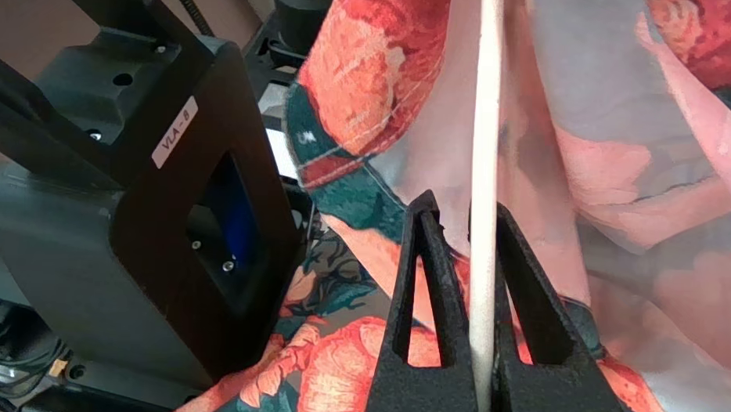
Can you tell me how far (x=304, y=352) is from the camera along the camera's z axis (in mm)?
318

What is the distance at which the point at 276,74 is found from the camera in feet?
2.058

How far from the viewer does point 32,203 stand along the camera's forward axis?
9.31 inches

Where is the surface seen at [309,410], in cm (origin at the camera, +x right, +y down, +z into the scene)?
(-3.4, 12.5, 30.7)

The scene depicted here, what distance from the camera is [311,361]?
31.5 centimetres

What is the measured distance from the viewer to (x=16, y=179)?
0.240 meters

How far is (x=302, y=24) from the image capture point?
0.590m

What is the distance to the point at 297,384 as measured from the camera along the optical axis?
12.22 inches

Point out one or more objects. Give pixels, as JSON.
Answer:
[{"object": "hanger", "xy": [485, 103]}]

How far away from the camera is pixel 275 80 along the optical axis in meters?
0.623
